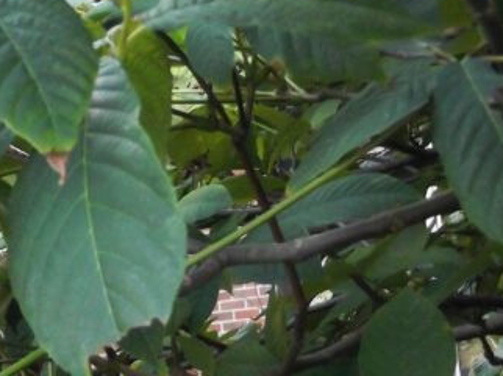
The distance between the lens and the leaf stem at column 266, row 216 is 57 centimeters.
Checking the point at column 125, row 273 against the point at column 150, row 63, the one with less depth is the point at column 125, row 273.
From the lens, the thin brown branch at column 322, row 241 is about 57 centimeters away.
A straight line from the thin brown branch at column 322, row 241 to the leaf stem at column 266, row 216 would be 2 centimeters long.
